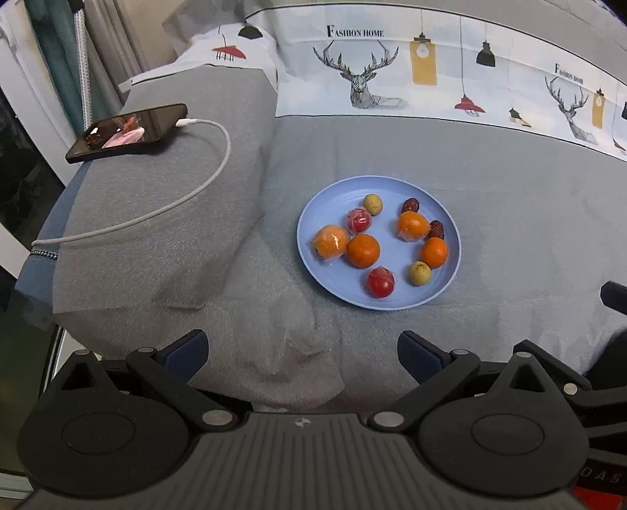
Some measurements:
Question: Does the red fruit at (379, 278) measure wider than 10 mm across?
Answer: Yes.

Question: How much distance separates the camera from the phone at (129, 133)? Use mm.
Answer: 252 mm.

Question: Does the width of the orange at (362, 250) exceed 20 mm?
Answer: Yes.

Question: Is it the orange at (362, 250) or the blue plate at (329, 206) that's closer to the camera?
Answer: The orange.

